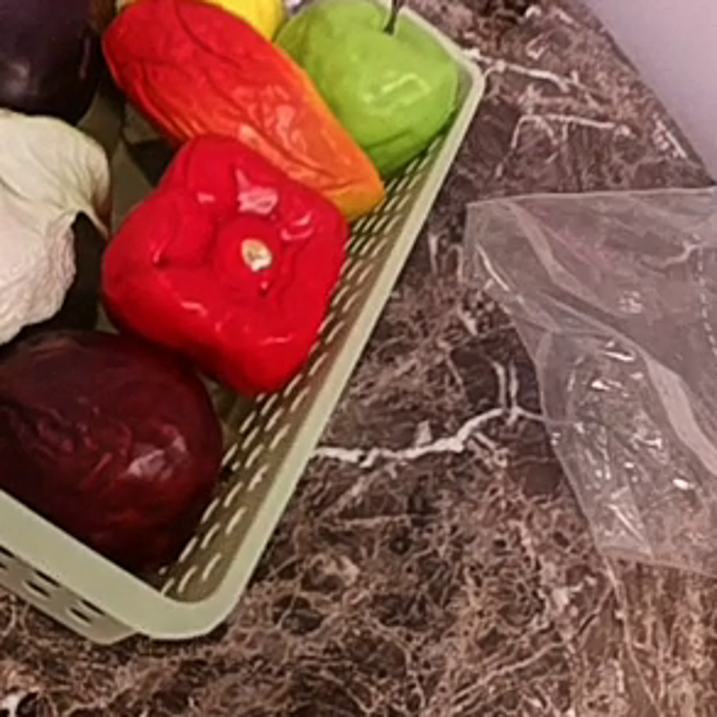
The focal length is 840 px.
The physical width of the red pepper comes out to 6.2 cm.
As the crow flies, the red pepper @ (221, 267) to the dark red vegetable @ (3, 35) is 11.4 cm.
Measured from the camera, the red pepper is 23.8 cm away.
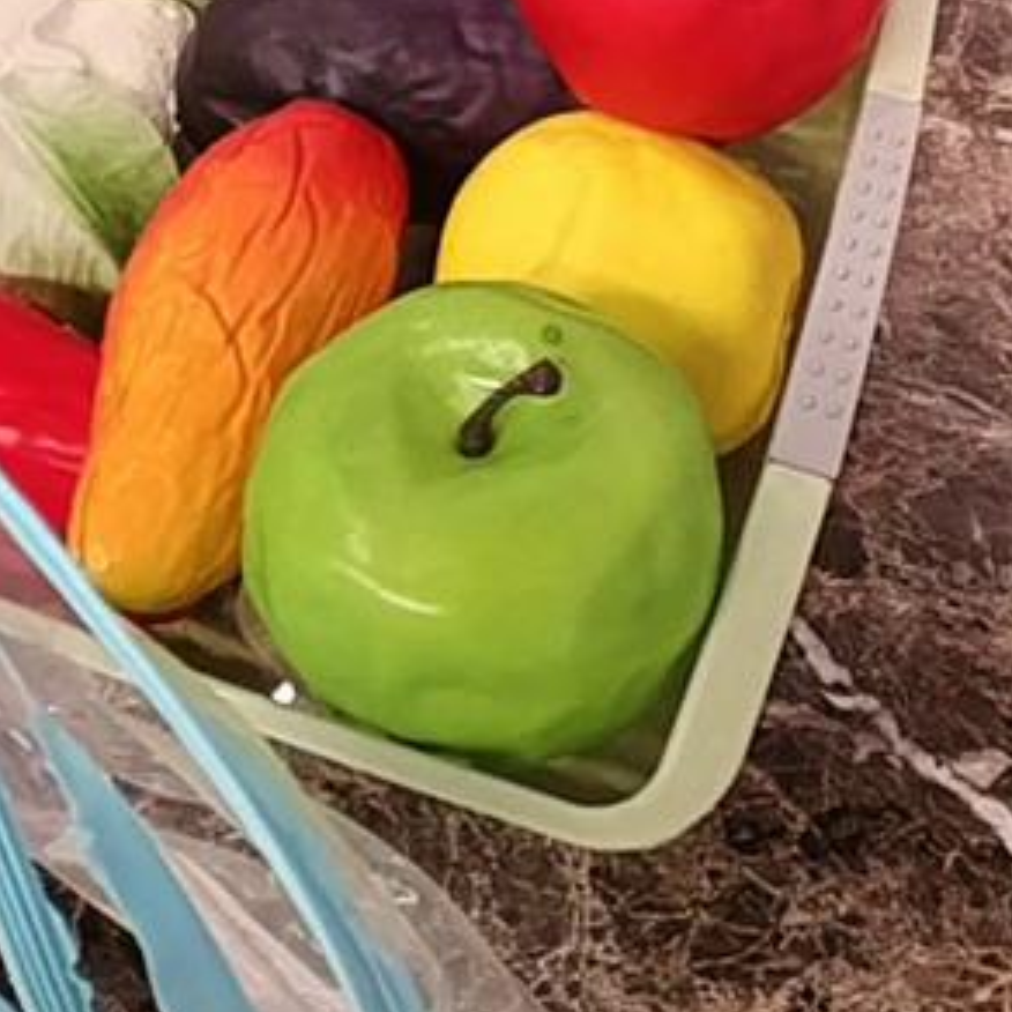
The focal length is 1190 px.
The physical width of the green apple comes out to 7.1 cm.
As the crow flies, the green apple @ (486, 493) to the yellow fruit @ (632, 223) is 7.3 cm.
Measured from the camera, the yellow fruit @ (632, 223) is 20.5 cm away.
